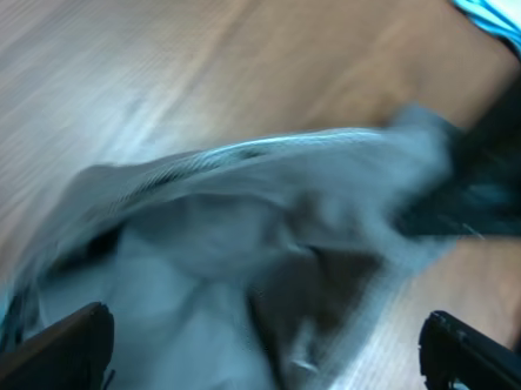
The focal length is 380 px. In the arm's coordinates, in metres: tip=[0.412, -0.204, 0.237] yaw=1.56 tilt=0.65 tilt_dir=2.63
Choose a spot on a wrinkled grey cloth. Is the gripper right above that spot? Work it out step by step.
Wrinkled grey cloth: at (251, 268)
Going straight down, the gripper lands at: (170, 256)
Gap right in the image: about 0.071 m
Gap up in the image: about -0.012 m
Image right, in the arm's axes = (cos(yaw), sin(yaw)) = (cos(1.56), sin(1.56)) = (0.011, 1.000)
Image up, in the arm's axes = (-sin(yaw), cos(yaw)) = (-1.000, 0.011)
Move = gap right * image right + gap up * image up = 0.071 * (0.011, 1.000) + (-0.012) * (-1.000, 0.011) = (0.013, 0.071) m
Target = tip + move = (0.412, -0.204) + (0.013, 0.071) = (0.425, -0.133) m
Distance to move = sqrt(0.013^2 + 0.071^2) = 0.072 m
Lined up (within 0.02 m)? 0.072 >= 0.02, so no
